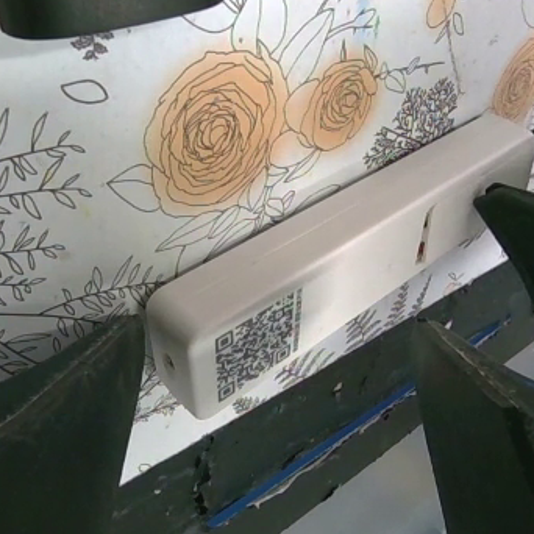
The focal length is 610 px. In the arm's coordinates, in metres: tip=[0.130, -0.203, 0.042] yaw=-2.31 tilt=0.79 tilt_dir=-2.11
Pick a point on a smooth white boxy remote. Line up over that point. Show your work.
Smooth white boxy remote: at (227, 322)
Spot straight below the gripper: (259, 317)
Error right in the picture ≈ -0.010 m
Error up in the picture ≈ 0.005 m
Picture right, in the arm's axes = (cos(yaw), sin(yaw)) = (cos(-2.31), sin(-2.31)) = (-0.674, -0.739)
Picture up, in the arm's axes = (-sin(yaw), cos(yaw)) = (0.739, -0.674)
Move = error right · picture right + error up · picture up = -0.010 · (-0.674, -0.739) + 0.005 · (0.739, -0.674) = (0.010, 0.004) m
Goal = tip + move = (0.130, -0.203) + (0.010, 0.004) = (0.140, -0.199) m
Distance to move = √(0.010² + 0.004²) = 0.011 m
Lined up already (within 0.02 m)? 0.011 < 0.02, so yes
